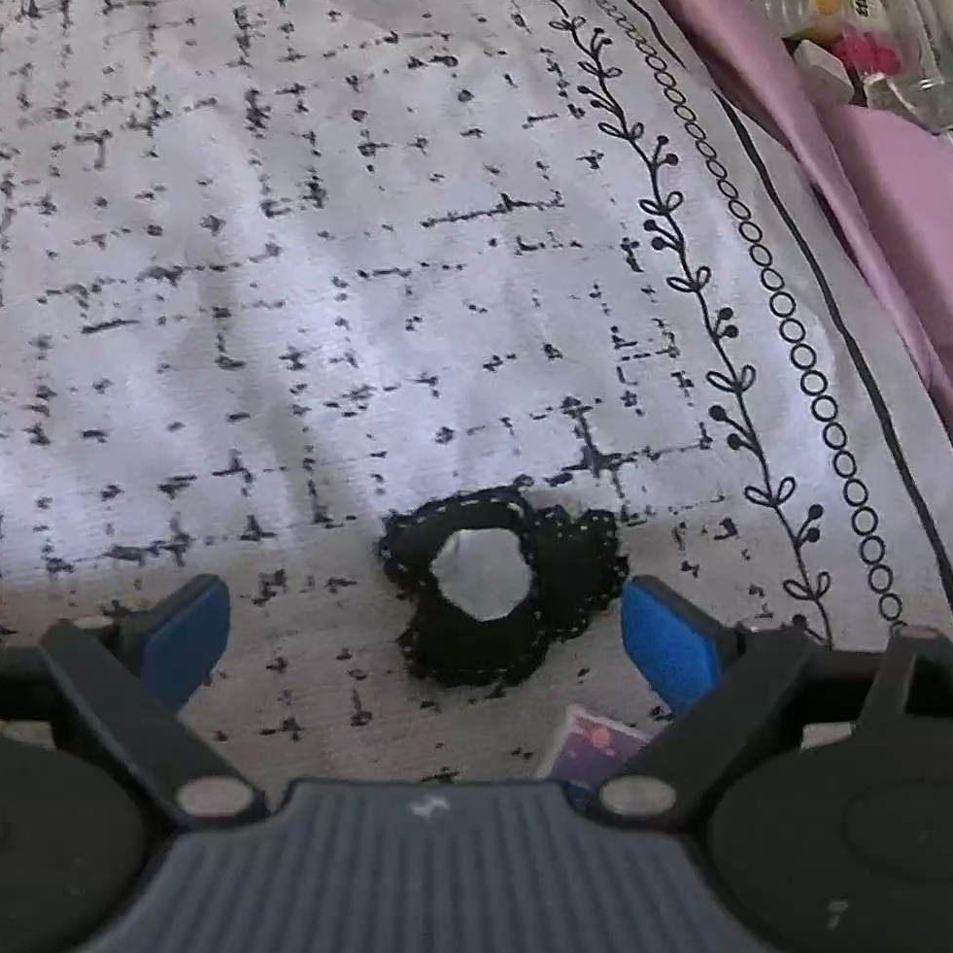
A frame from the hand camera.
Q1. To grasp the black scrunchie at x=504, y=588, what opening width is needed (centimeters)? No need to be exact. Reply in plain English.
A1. The breadth of the black scrunchie at x=504, y=588 is about 6 cm.

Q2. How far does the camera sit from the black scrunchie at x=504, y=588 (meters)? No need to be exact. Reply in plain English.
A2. The distance from the camera to the black scrunchie at x=504, y=588 is 0.19 m.

